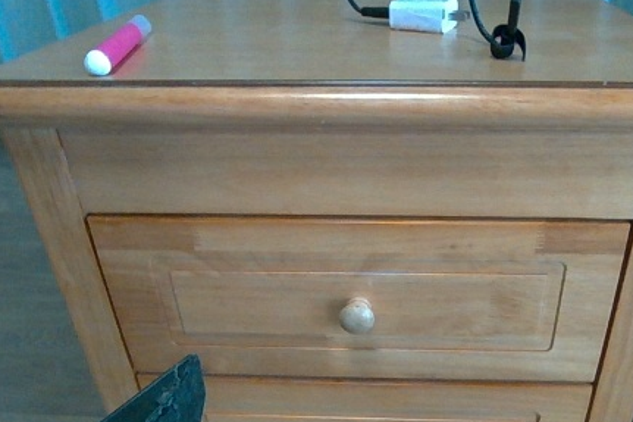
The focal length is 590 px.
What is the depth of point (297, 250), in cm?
40.5
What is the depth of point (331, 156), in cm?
36.5
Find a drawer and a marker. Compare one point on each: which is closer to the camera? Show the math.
Drawer: pixel (356, 297), depth ≈ 42.3 cm
Marker: pixel (118, 44), depth ≈ 38.3 cm
Compare the depths: 38.3 < 42.3
Closer: marker
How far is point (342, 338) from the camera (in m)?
0.446
